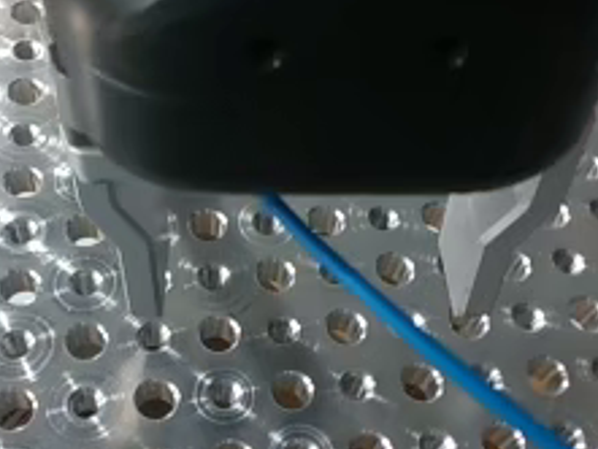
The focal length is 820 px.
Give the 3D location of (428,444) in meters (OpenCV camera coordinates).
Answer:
(0.027, 0.046, 0.173)

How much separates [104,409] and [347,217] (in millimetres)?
74

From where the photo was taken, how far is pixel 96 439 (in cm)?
16.1

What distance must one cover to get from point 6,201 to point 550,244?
130mm

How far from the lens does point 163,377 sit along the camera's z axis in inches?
6.69

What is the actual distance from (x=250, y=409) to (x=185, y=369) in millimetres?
16

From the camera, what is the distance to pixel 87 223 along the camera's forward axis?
0.622ft

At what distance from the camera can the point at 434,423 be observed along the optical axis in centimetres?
17.3

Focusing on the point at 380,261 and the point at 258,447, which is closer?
the point at 258,447

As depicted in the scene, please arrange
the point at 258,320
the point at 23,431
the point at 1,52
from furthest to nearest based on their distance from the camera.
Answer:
the point at 1,52
the point at 258,320
the point at 23,431

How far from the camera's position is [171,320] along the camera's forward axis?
0.582ft

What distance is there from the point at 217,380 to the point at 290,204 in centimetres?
4.9

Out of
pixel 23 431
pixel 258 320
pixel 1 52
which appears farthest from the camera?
pixel 1 52

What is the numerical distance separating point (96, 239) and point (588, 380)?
115 millimetres

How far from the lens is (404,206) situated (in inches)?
8.01

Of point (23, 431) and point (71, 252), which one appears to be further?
point (71, 252)

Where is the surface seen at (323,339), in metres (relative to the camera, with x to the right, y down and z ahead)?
(0.005, 0.025, 0.180)

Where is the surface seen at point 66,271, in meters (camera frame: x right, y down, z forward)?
(-0.052, 0.011, 0.180)

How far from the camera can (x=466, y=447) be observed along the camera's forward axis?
0.561 feet

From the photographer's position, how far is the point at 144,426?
16.3cm

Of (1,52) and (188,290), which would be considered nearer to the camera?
(188,290)

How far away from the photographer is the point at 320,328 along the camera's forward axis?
18.2 centimetres
